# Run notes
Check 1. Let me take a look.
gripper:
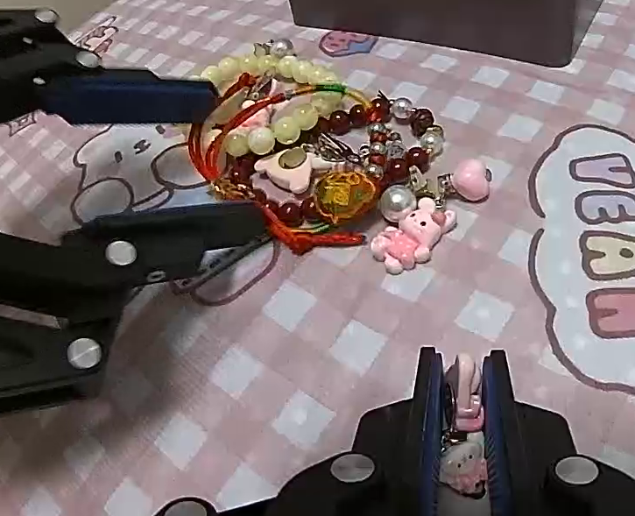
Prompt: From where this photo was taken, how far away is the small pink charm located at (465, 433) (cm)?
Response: 11.5 cm

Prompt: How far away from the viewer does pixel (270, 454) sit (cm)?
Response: 12.6 cm

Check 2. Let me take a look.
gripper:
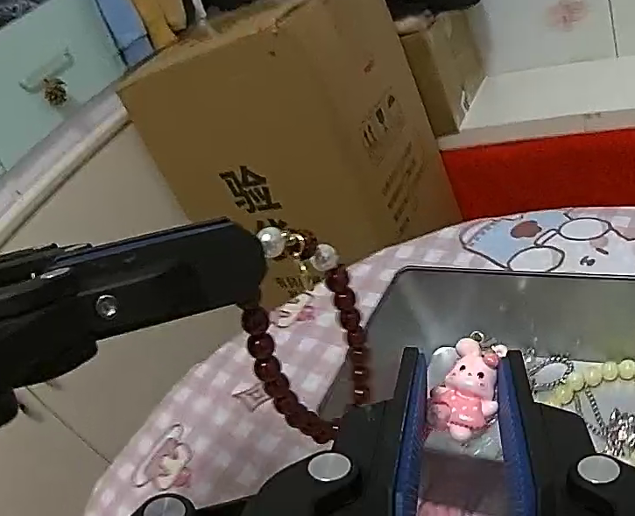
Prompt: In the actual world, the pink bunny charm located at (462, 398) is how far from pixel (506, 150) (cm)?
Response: 106.5 cm

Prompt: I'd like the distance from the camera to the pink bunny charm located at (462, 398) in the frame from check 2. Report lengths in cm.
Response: 11.7 cm

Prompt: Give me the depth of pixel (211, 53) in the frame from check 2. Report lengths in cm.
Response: 78.8 cm

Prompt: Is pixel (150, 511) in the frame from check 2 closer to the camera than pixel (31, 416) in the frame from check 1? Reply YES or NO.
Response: YES

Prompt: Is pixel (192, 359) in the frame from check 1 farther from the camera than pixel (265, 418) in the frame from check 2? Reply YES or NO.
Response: NO

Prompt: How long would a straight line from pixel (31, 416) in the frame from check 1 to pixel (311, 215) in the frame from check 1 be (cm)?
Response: 11.2 cm

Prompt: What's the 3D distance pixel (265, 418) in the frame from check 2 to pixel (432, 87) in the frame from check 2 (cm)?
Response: 93.3 cm

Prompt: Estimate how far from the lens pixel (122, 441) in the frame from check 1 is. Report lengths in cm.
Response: 13.8 cm

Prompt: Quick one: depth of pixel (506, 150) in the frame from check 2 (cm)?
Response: 108.3 cm

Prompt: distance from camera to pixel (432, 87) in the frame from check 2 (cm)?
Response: 109.1 cm

